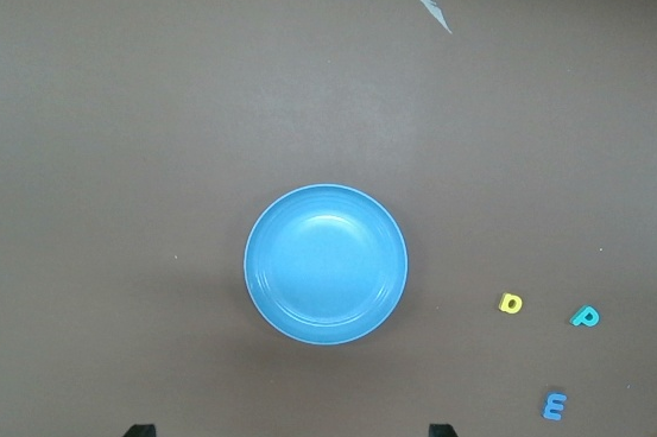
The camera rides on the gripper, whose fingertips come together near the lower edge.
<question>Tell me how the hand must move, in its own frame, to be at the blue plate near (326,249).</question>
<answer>Right by 13 millimetres, then up by 39 millimetres, then forward by 413 millimetres.</answer>
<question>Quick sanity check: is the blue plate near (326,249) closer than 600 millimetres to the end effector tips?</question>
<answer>Yes.</answer>
